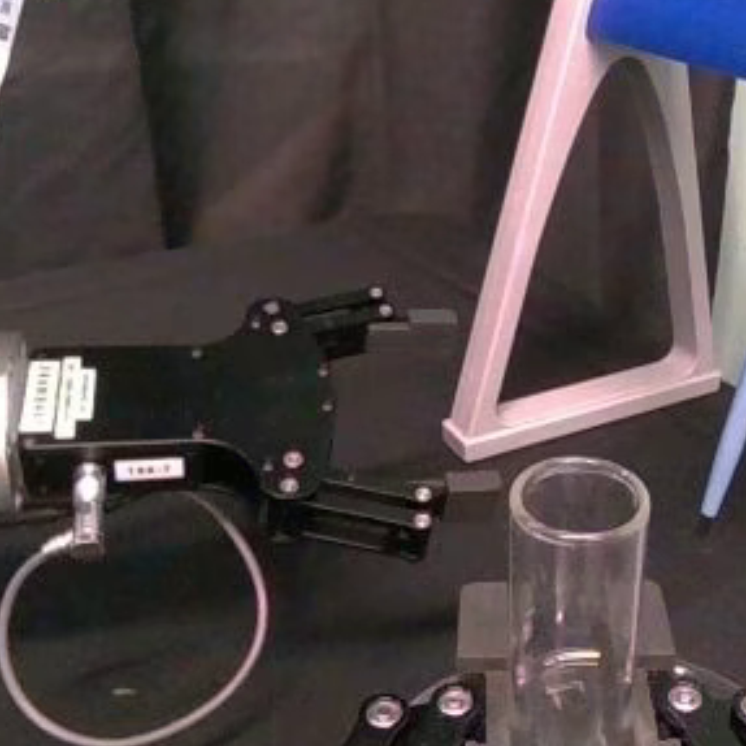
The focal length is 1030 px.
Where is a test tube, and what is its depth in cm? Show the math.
Location: (578, 508)
Edge pixels: (514, 639), (636, 640)
Size in the image = sqrt((636 - 514)^2 + (640 - 639)^2) = 122 px
Physical size ≈ 1.6 cm
Depth = focal length * physical size / size in the image = 1030 * 1.6 / 122 = 13.5 cm
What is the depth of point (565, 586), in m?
0.13
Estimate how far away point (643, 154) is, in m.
0.92
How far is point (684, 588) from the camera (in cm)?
44.0
